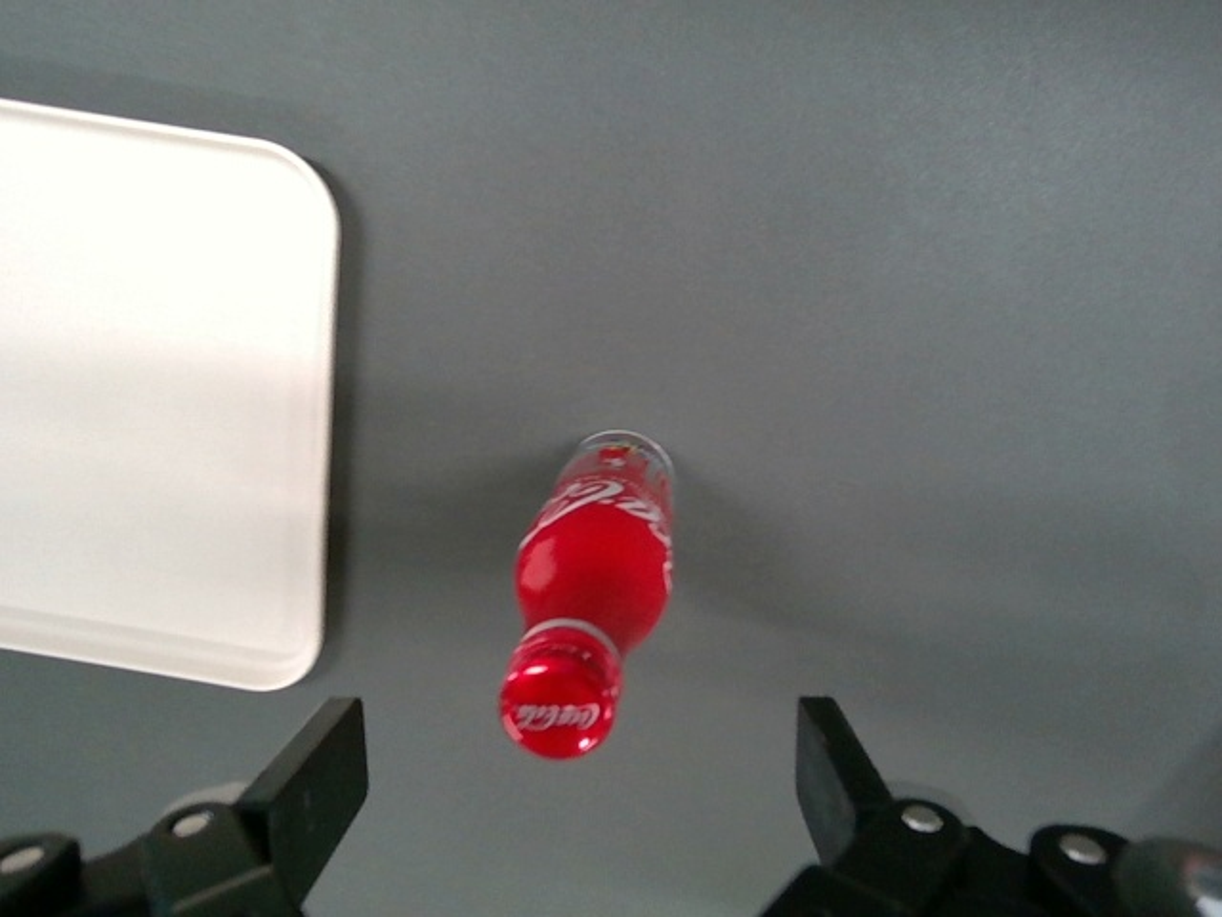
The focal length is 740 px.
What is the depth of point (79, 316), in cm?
34.2
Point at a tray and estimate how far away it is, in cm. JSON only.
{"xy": [167, 253], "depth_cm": 33.2}
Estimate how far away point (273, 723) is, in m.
0.396
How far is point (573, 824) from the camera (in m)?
0.402
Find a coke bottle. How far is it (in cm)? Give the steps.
Location: (596, 562)
Opposite edges: (515, 586), (665, 603)
Span in pixels = sqrt((665 - 515)^2 + (603 - 586)^2) = 151 px
Physical span ≈ 4.6 cm
Depth = focal length * physical span / span in pixels = 740 * 4.6 / 151 = 22.5 cm
